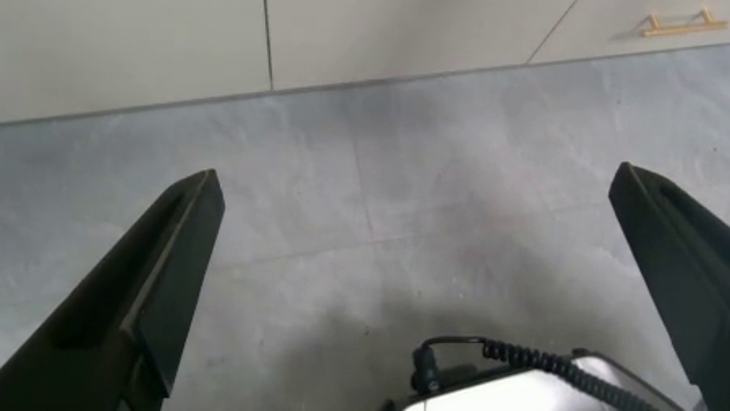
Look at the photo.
Q1. Work out whether the surface at x=245, y=157 or the surface at x=450, y=405 is the more distant one.
A1. surface at x=245, y=157

Q2. Work out whether the surface at x=29, y=219 or the surface at x=604, y=292 is the more distant one.
A2. surface at x=604, y=292

Q3. How far is the surface at x=478, y=193 from me, looking through this camera? Give it in millimeters. Number only.
A3. 822

